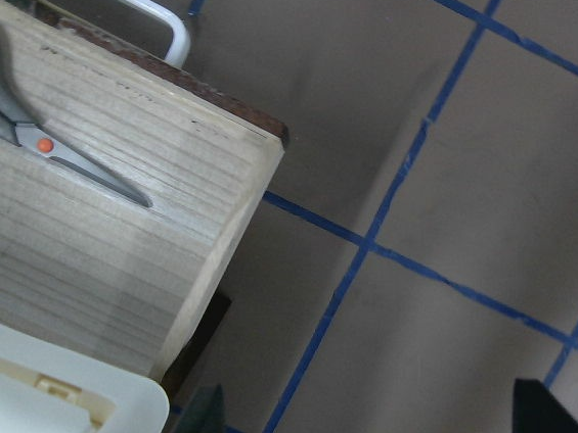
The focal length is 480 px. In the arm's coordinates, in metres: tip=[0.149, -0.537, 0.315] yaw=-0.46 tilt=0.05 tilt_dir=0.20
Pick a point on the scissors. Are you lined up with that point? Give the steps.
Scissors: pixel (18, 129)
Going straight down, the gripper lands at: (329, 256)
Offset right in the image ~ -0.219 m
Offset up in the image ~ 0.113 m
Image right, in the arm's axes = (cos(yaw), sin(yaw)) = (cos(-0.46), sin(-0.46)) = (0.896, -0.444)
Image up, in the arm's axes = (-sin(yaw), cos(yaw)) = (0.444, 0.896)
Move = offset right * image right + offset up * image up = -0.219 * (0.896, -0.444) + 0.113 * (0.444, 0.896) = (-0.146, 0.198) m
New position = tip + move = (0.149, -0.537) + (-0.146, 0.198) = (0.003, -0.339) m
Length of the move = sqrt((-0.146)**2 + 0.198**2) = 0.246 m
Lined up (within 0.02 m)? 0.246 >= 0.02, so no
